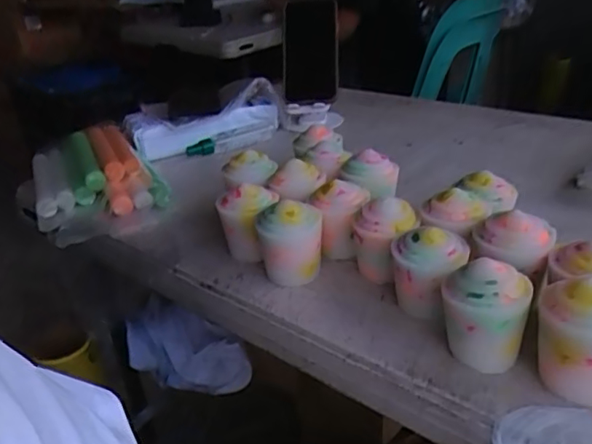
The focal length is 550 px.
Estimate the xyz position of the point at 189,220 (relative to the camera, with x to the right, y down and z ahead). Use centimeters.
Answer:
(-12.1, -0.2, 62.8)

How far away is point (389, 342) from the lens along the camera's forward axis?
16.15 inches

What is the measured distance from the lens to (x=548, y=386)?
35.1cm

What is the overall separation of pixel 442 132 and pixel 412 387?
0.48 m

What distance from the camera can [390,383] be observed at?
38.9 cm

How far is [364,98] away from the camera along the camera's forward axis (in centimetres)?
100.3

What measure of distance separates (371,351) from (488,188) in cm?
19.1

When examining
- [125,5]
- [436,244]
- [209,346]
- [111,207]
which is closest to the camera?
[436,244]

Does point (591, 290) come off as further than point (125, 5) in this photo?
No

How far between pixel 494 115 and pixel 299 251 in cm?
51.8

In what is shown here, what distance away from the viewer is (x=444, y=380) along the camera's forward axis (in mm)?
375

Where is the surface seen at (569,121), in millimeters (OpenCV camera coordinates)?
(387, -141, 779)

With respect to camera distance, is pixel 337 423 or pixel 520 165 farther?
pixel 337 423

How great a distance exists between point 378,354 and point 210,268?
0.19 meters

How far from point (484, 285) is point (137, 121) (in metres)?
0.61

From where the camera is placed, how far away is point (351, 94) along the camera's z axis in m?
1.02

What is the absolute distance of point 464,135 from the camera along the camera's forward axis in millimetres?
769

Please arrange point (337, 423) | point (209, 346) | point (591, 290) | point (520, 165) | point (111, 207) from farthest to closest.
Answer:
point (337, 423)
point (209, 346)
point (520, 165)
point (111, 207)
point (591, 290)

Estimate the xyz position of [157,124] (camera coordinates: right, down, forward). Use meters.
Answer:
(-0.198, -0.139, 0.790)

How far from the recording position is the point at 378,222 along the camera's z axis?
0.45m

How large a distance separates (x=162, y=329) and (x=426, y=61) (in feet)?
3.69

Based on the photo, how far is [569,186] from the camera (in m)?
0.62
